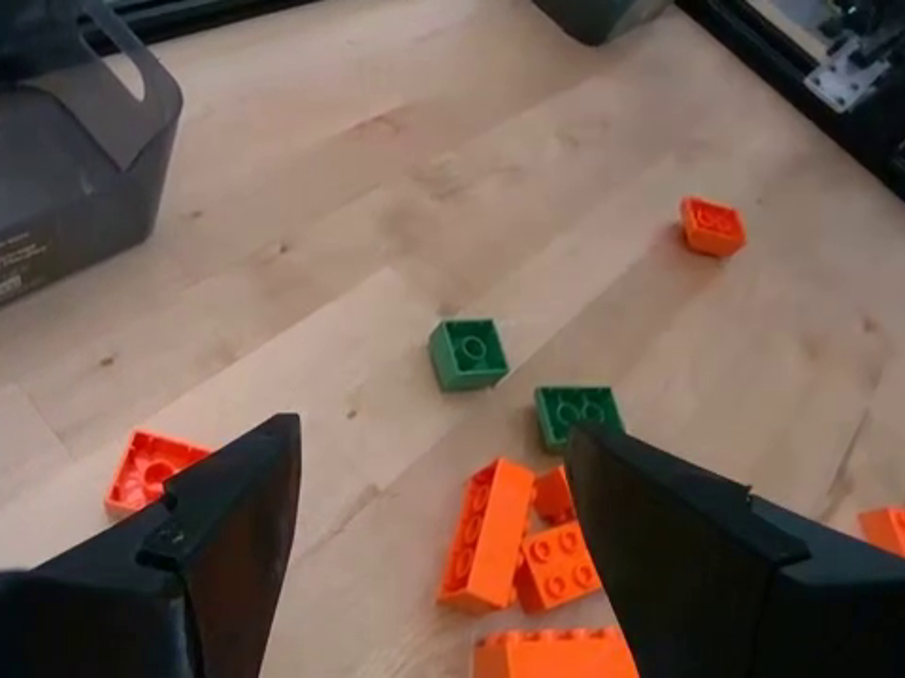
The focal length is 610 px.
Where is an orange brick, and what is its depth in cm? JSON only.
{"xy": [555, 577], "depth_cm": 27.7}
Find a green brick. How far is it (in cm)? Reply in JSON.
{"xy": [464, 339], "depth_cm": 32.9}
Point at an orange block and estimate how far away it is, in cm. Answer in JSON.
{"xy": [485, 554], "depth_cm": 26.3}
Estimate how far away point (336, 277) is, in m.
0.345
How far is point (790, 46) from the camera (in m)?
0.660
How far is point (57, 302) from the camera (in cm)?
28.9
